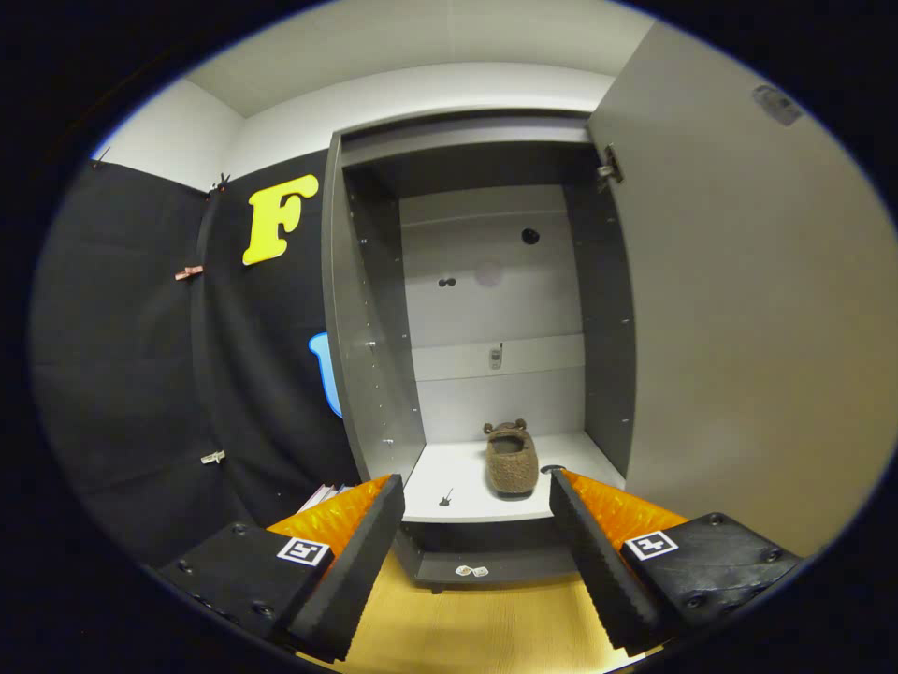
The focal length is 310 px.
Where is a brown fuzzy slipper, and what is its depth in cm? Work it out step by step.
Pixel: (511, 459)
Edges: (485, 462), (537, 457)
Span in the image = sqrt((537 - 485)^2 + (462 - 457)^2) = 52 px
Actual span ≈ 7.3 cm
Depth = focal length * actual span / span in the image = 310 * 7.3 / 52 = 43.5 cm
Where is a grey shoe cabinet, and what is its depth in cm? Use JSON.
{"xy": [368, 374], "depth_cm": 38.7}
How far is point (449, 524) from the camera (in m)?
0.55
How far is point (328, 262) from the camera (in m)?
0.30
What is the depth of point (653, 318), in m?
0.28
